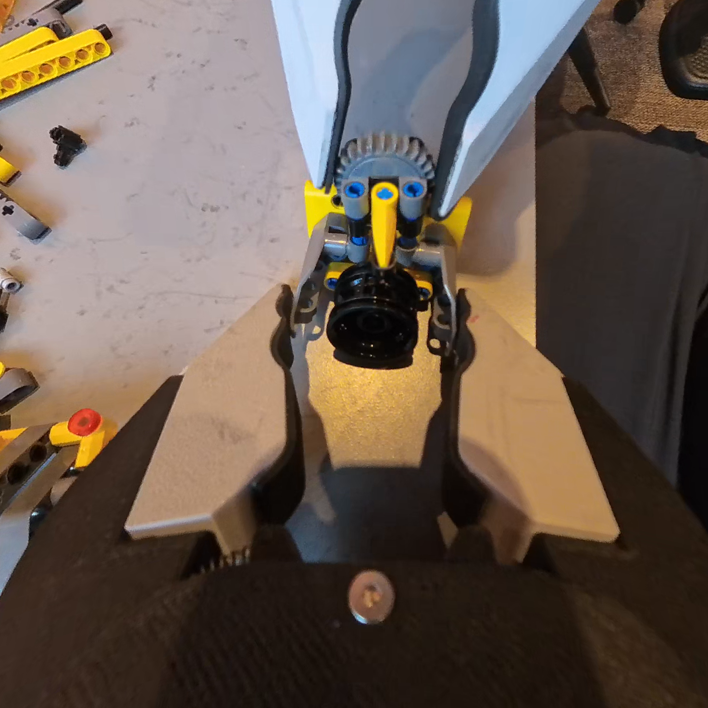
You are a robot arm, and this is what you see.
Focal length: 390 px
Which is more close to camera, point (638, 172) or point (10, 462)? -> Point (10, 462), by the look of it.
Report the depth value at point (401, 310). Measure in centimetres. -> I'd say 11.7cm.
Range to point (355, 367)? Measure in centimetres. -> Roughly 14.8cm from the viewpoint.
